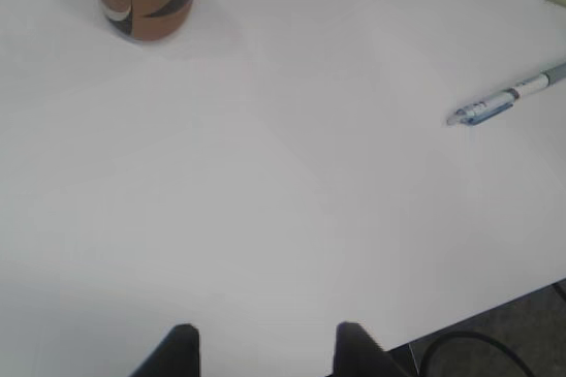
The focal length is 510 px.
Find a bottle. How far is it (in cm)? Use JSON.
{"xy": [145, 17], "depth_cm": 29.6}
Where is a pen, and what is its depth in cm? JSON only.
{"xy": [479, 112], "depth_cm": 37.7}
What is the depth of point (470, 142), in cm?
38.4
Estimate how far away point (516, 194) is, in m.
0.389
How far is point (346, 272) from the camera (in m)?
0.346
